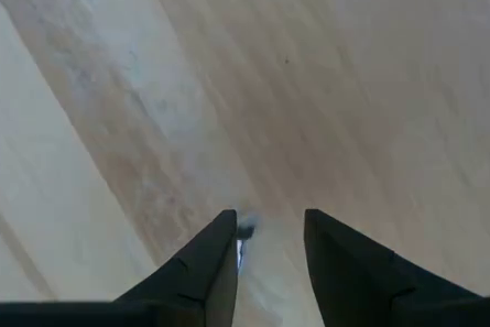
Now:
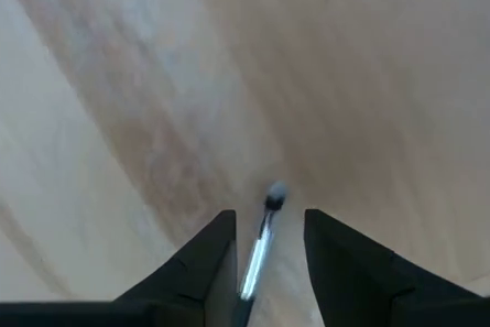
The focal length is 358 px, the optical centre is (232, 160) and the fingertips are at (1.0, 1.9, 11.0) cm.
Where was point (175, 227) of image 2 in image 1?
[159, 250]
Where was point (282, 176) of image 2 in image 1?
[253, 202]
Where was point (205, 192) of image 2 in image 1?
[185, 220]
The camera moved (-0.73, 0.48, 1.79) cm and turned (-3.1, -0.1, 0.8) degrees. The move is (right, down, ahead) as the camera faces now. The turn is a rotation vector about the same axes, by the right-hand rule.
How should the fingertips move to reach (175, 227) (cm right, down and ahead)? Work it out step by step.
Match in image 1: (159, 250)
Lens distortion: small
Corrected for the turn = (159, 250) rotated by (3.1, 0.1, -0.8) degrees = (162, 231)
Parallax in x = 162 - 175 = -13 px
Pixels from centre = 162 - 232 = -70 px
Depth = (focal length × move right - pixels from centre × move ahead) / parallax = (358 × (-0.73) - (-70) × 1.79) / (-13) = (-261.34 - (-125.3)) / (-13) = -136.04 / (-13) = 10.5 cm
Right of the camera = (x - centre x) × depth / focal length = (175 - 232) × 10.5 / 358 = -1.7 cm
Down from the camera = (y - centre y) × depth / focal length = (227 - 160) × 10.5 / 358 = 2.0 cm
From the fingertips = (right, down, depth) - fingertips = (-1.7, 2.0, 10.5) - (1.0, 1.9, 11.0) = (-2.7, 0.1, -0.5) cm
If I closed now, would that point be between the fingertips? maybe
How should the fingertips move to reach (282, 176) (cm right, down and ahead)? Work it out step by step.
Match in image 1: (253, 202)
Lens distortion: small
Corrected for the turn = (253, 202) rotated by (3.1, 0.1, -0.8) degrees = (254, 182)
Parallax in x = 254 - 282 = -28 px
Pixels from centre = 254 - 232 = 22 px
Depth = (focal length × move right - pixels from centre × move ahead) / parallax = (358 × (-0.73) - 22 × 1.79) / (-28) = (-261.34 - 39.38) / (-28) = -300.72 / (-28) = 10.7 cm
Right of the camera = (x - centre x) × depth / focal length = (282 - 232) × 10.7 / 358 = 1.5 cm
Down from the camera = (y - centre y) × depth / focal length = (176 - 160) × 10.7 / 358 = 0.5 cm
From the fingertips = (right, down, depth) - fingertips = (1.5, 0.5, 10.7) - (1.0, 1.9, 11.0) = (0.5, -1.4, -0.3) cm
If I closed now, would that point be between the fingertips? maybe
